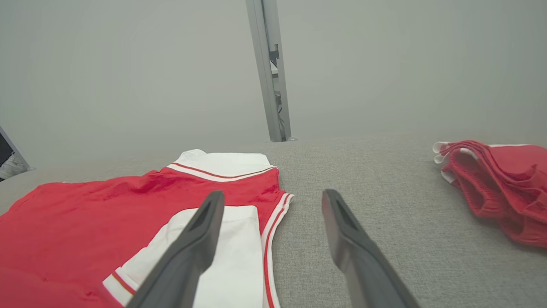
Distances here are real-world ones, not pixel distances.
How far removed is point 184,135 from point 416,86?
68.3 cm

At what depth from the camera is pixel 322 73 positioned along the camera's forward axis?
66.8 cm

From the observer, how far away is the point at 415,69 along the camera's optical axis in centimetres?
63.6

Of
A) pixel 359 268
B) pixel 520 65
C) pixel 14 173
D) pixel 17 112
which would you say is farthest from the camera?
pixel 14 173

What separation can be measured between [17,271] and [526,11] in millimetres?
1002

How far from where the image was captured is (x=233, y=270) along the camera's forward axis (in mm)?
186

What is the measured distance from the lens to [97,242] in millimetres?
252

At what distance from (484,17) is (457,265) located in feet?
2.134

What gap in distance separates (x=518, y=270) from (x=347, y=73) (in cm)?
57.3

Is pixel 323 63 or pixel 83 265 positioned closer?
pixel 83 265

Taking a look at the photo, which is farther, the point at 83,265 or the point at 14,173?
the point at 14,173

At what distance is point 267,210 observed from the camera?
253mm

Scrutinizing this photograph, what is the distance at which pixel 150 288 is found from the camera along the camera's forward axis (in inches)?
2.29

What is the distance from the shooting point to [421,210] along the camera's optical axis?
0.781 ft

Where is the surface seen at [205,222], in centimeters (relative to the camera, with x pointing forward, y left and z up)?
(8.3, 2.4, -2.4)

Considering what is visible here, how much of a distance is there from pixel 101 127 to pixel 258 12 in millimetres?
623

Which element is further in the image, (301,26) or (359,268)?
(301,26)

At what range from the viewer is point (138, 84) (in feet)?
2.377

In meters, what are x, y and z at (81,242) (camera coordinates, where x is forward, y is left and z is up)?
(0.254, 0.213, -0.098)

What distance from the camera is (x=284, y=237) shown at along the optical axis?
22.7 cm

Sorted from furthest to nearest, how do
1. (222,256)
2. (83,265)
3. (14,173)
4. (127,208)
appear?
1. (14,173)
2. (127,208)
3. (83,265)
4. (222,256)

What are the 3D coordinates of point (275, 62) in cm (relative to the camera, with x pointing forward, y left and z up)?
(67.0, -0.6, 24.2)

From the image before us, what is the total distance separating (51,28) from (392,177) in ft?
3.061
